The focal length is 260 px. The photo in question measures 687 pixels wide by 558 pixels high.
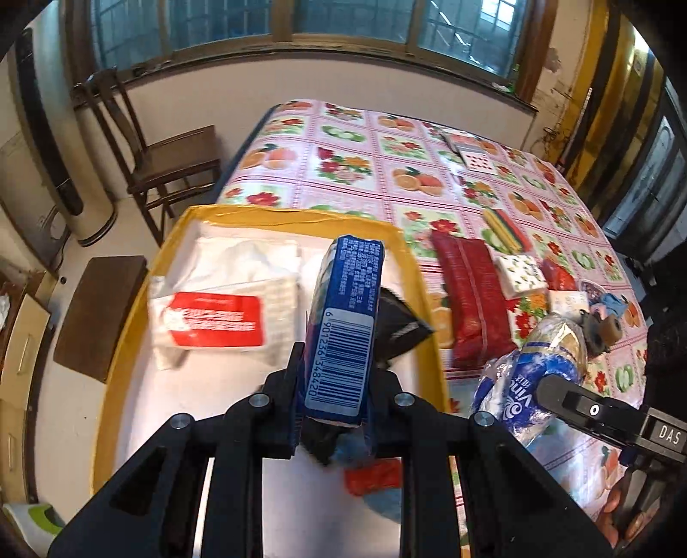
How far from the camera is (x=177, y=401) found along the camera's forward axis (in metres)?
0.162

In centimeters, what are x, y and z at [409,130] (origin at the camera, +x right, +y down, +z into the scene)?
(18.1, -34.5, 51.5)

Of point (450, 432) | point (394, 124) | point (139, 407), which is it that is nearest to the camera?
point (450, 432)

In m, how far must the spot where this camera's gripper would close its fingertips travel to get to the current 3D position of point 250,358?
0.095

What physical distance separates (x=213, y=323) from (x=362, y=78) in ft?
4.171

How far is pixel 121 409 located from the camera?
0.127 metres

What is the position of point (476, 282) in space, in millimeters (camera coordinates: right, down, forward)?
(157, 1, 253)

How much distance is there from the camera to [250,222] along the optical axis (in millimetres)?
259

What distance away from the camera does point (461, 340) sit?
0.726 feet

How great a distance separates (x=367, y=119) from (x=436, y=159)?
0.195 metres

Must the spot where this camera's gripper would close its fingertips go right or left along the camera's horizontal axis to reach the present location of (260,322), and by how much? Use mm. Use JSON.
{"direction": "left", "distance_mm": 52}

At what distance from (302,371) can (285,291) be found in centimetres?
11.4

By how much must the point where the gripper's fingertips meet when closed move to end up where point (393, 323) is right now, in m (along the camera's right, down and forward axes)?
(0.044, -0.006, 0.046)

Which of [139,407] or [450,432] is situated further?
[139,407]

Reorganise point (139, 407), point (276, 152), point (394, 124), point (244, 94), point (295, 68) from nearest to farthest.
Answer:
point (139, 407), point (276, 152), point (394, 124), point (295, 68), point (244, 94)

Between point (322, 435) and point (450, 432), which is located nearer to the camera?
point (450, 432)

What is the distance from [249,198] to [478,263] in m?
0.288

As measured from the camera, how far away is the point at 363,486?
13.2 cm

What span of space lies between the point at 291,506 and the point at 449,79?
4.923 ft

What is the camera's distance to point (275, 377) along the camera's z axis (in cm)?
9.6

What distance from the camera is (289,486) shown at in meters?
0.141

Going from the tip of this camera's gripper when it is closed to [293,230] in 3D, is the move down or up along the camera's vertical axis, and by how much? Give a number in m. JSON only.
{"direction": "up", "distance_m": 0.087}

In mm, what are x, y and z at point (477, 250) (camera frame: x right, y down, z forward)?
(180, -38, 286)

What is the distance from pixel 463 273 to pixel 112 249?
5.716 feet

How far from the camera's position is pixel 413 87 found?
3.196 ft

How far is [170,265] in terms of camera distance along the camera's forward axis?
0.208 metres
